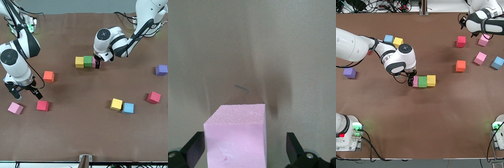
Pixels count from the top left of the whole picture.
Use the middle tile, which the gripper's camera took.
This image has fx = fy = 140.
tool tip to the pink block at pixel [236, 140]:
0.04m.
